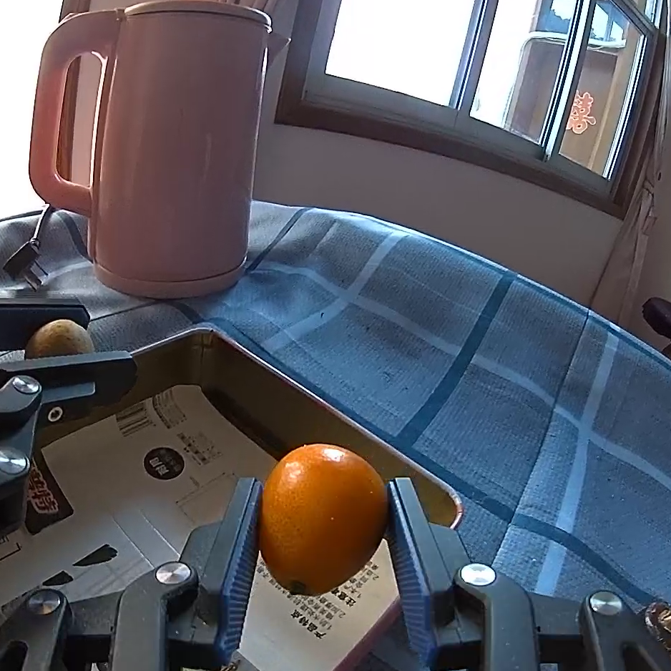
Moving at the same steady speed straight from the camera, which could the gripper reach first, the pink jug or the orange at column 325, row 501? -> the orange
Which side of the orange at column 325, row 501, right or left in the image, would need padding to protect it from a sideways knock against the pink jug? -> left
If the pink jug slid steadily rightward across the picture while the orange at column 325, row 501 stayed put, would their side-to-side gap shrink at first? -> yes
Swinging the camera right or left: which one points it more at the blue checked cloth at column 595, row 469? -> right
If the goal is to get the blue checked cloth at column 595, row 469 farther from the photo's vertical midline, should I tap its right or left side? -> left
